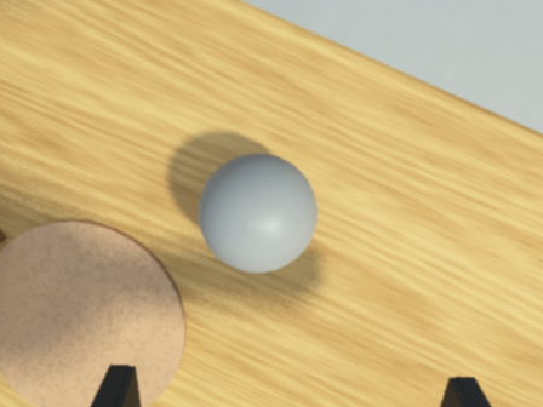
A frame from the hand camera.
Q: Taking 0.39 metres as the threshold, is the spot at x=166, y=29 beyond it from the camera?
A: No.
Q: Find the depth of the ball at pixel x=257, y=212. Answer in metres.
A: 0.140 metres.
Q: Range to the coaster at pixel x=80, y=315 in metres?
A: 0.192 metres.
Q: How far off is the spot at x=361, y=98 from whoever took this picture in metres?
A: 0.173 metres.
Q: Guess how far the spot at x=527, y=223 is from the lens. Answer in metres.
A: 0.177 metres.
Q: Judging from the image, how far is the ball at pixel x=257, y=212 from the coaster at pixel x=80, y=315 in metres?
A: 0.105 metres.
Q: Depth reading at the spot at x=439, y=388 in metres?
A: 0.191 metres.
